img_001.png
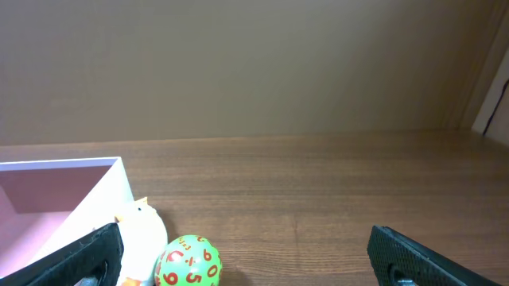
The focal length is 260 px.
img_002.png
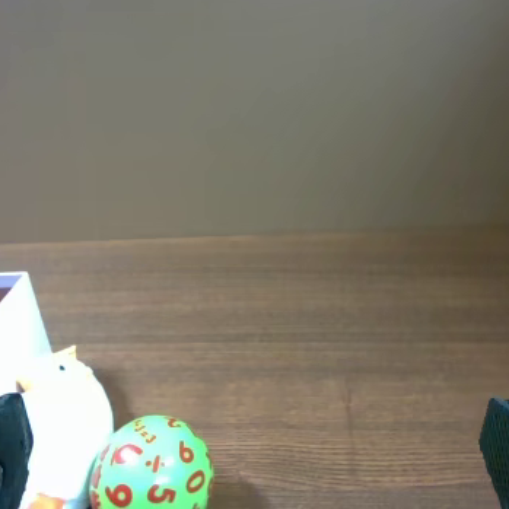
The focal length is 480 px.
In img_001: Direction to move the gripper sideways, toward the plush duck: left.
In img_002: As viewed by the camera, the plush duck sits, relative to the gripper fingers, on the left.
